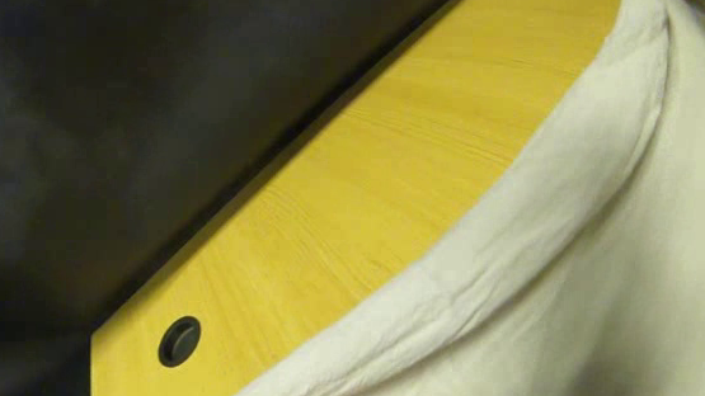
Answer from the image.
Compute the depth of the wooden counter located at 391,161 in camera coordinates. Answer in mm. About 331mm
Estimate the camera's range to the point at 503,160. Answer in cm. About 27.1cm
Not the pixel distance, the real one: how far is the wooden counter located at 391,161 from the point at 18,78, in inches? About 11.7in
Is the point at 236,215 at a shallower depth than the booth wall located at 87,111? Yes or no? No
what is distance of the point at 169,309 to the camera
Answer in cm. About 32.6cm
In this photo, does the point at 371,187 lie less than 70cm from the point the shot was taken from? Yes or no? Yes
